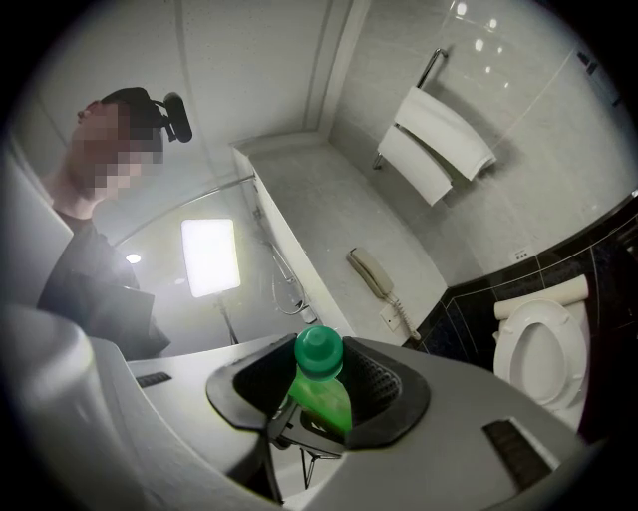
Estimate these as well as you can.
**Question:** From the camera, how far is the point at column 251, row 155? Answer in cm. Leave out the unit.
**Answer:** 74.7

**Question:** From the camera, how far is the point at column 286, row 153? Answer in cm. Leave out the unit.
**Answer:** 80.7

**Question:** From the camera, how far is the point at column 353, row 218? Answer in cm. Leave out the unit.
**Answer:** 69.6

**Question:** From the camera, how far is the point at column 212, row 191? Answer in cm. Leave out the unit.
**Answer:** 66.5

